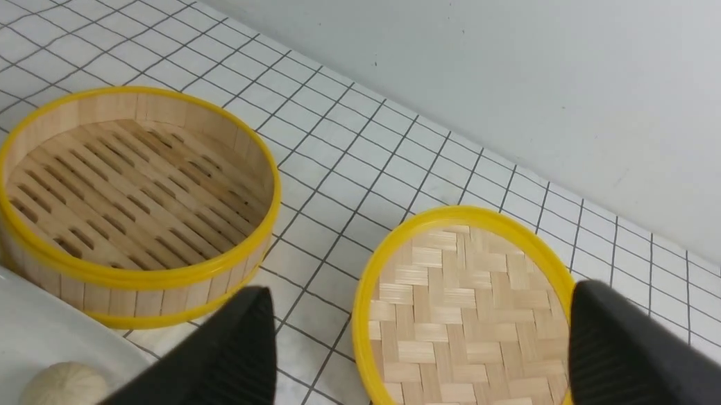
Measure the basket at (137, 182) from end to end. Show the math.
Actual size ≈ 22.9 cm
Edge pixels: (13, 130), (255, 270)
Size in pixels = √((255 − 13)² + (270 − 130)²) = 280 px
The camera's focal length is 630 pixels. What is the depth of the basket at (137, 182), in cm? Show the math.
Distance from the camera = focal length × actual size / size in pixels = 630 × 22.9 / 280 = 51.5 cm
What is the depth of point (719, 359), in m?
0.68
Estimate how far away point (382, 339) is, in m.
0.53
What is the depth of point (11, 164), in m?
0.52
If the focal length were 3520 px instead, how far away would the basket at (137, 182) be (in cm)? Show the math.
Distance from the camera = focal length × actual size / size in pixels = 3520 × 22.9 / 280 = 287.9 cm
